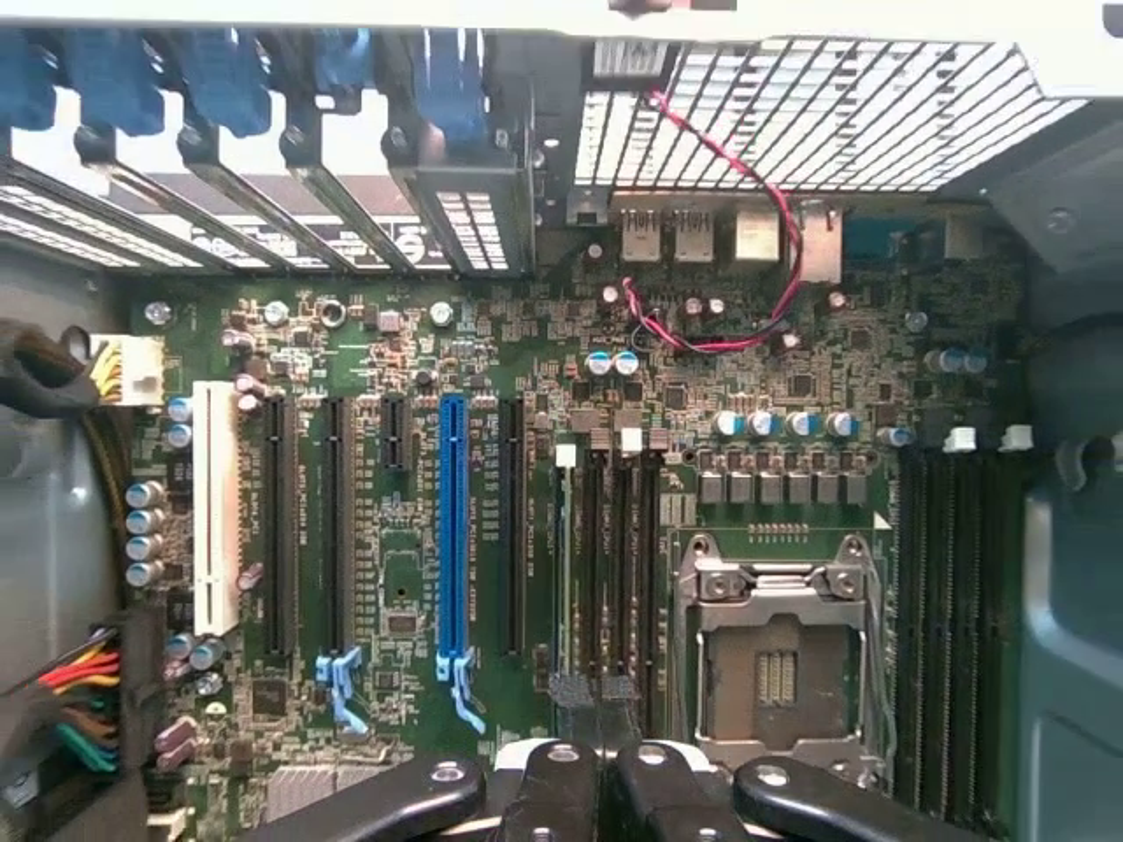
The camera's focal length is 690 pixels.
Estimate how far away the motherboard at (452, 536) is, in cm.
24.6
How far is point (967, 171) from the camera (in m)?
0.193
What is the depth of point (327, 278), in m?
0.244
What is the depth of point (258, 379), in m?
0.243
